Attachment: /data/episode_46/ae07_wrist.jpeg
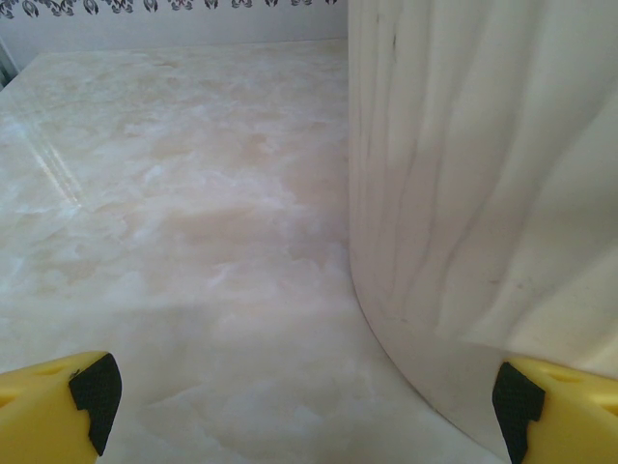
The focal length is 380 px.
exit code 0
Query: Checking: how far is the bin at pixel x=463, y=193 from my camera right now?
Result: It's roughly 0.087 m from the lens.
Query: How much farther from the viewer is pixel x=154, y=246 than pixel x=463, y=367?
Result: Around 0.099 m deeper.
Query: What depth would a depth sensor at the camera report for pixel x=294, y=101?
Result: It's about 0.321 m away.
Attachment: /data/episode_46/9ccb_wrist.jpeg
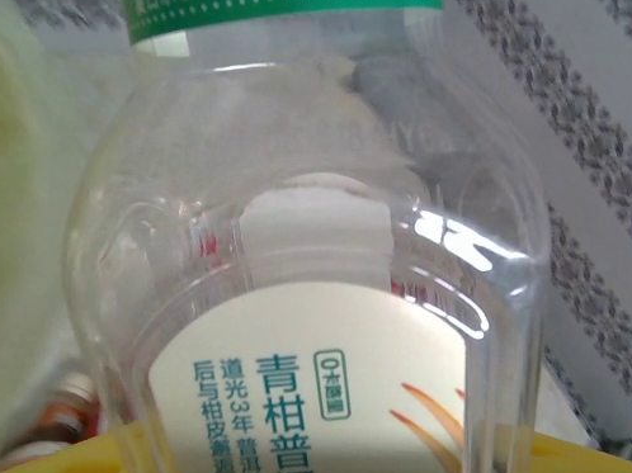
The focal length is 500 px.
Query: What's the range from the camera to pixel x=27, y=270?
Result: Roughly 0.438 m from the viewpoint.
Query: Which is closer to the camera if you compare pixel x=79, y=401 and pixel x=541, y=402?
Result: Should be pixel x=79, y=401.
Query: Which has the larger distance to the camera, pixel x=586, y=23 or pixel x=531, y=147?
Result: Farther: pixel x=531, y=147
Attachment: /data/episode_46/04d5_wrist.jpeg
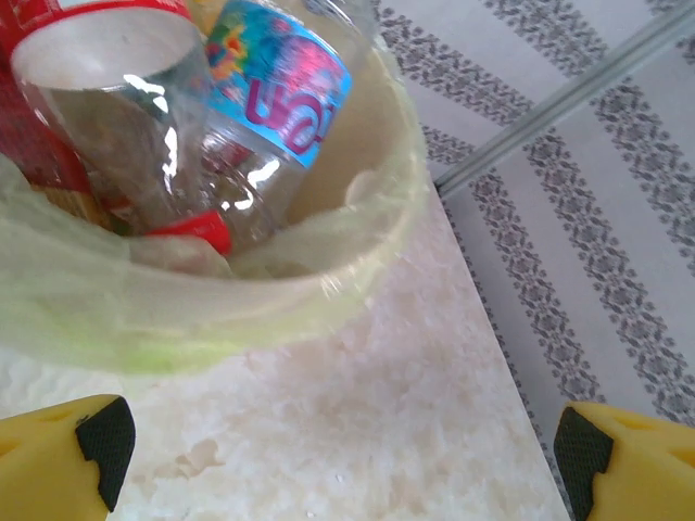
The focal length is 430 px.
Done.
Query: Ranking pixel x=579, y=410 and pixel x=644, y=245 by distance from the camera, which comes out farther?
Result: pixel x=644, y=245
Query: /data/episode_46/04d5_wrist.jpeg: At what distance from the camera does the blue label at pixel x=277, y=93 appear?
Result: The depth is 0.178 m.
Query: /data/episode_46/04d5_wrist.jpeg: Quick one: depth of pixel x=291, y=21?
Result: The camera is 0.176 m from pixel x=291, y=21.
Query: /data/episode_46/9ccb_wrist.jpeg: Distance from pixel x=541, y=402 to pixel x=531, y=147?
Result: Close to 0.353 m.
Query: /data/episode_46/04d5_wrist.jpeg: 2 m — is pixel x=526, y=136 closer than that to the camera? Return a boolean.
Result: true
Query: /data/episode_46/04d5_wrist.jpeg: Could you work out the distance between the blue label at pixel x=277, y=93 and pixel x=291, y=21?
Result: approx 0.029 m
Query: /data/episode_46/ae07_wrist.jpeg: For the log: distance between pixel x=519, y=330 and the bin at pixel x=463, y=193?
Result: About 0.036 m.
